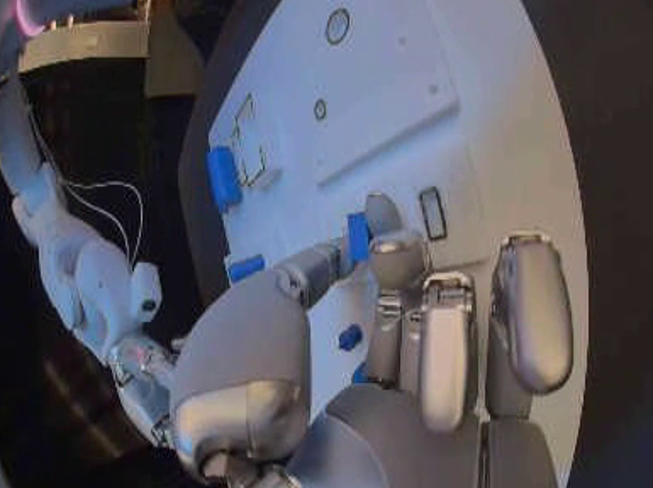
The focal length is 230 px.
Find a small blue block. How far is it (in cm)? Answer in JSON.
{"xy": [226, 187], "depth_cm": 24.4}
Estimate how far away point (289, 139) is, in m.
0.19
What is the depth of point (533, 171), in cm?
9.2
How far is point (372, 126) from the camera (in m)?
0.13
